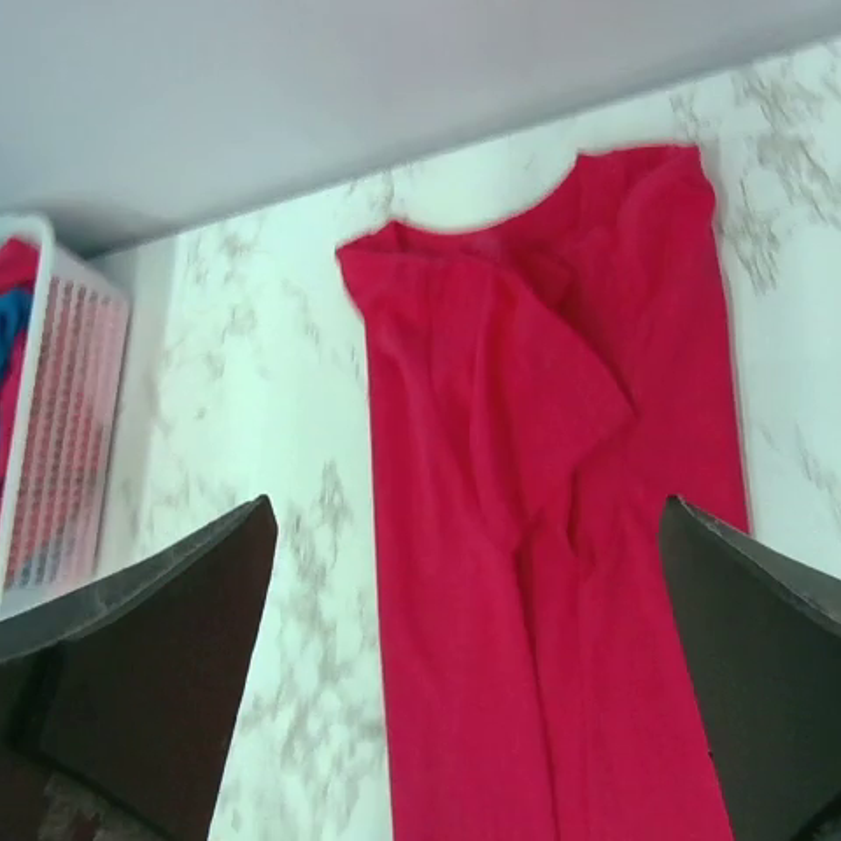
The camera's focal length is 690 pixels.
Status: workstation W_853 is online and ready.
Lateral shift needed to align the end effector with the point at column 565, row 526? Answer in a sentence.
To be in line with the point at column 565, row 526, the fingertips should slide 2.2 inches right.
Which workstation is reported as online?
W_853
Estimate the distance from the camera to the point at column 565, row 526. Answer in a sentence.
From the lens, the point at column 565, row 526 is about 16.0 inches away.
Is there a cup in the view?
No, there isn't.
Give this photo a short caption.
Red garment laid out on a marbled surface
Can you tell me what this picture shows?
A red garment lies on a white marble-patterned surface between two dark gripper fingers, with part of a white plastic basket holding cloth at the left.
